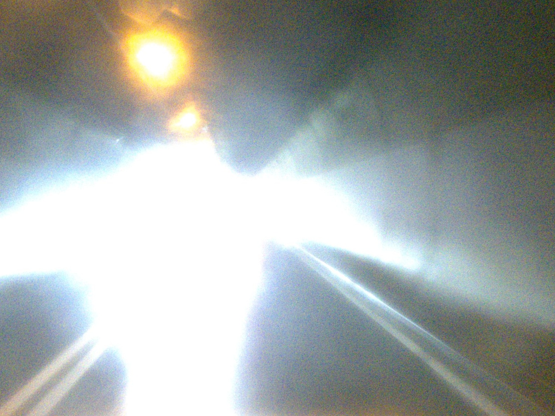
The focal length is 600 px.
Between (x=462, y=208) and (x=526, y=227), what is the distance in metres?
2.22

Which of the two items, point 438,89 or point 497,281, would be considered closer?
point 497,281

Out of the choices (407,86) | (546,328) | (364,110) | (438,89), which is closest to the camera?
(546,328)

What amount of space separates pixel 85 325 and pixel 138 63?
9.19m

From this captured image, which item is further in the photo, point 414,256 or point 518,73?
point 414,256

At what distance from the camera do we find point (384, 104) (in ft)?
47.1

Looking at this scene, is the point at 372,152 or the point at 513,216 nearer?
the point at 513,216

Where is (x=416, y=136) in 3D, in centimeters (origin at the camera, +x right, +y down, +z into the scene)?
(276, -135, 1217)

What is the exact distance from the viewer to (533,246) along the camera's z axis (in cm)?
749

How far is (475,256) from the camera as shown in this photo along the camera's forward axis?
30.5 ft

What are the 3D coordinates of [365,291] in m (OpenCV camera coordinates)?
(1.40, 1.27, 9.72)

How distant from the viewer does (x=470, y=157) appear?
9.60 metres

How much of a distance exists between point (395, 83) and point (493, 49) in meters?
4.68

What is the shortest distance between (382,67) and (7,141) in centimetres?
1074

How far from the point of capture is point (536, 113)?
7476 millimetres

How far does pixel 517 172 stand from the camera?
7919 mm

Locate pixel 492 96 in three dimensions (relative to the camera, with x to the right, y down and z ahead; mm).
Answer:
(3010, -1491, 8585)

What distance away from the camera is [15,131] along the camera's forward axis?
57.8 feet

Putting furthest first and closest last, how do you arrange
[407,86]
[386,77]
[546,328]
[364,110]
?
[364,110] → [386,77] → [407,86] → [546,328]

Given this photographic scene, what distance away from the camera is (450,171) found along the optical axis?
10.4 meters

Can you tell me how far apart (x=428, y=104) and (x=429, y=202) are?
1.75 meters

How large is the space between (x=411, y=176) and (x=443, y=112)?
1.96 meters

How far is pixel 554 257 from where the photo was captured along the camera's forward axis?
698cm
